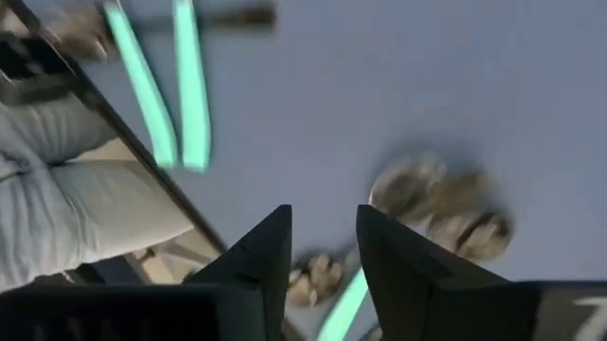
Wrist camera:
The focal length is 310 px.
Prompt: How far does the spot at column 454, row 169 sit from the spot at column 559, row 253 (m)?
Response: 0.073 metres

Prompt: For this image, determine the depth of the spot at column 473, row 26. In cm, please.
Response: 14.3 centimetres

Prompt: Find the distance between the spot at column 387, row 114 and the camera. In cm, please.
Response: 17.2 centimetres

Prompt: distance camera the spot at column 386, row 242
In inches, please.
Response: 3.1 inches

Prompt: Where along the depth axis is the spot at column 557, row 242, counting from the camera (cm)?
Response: 16.6 centimetres

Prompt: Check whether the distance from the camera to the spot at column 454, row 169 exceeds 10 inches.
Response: Nope

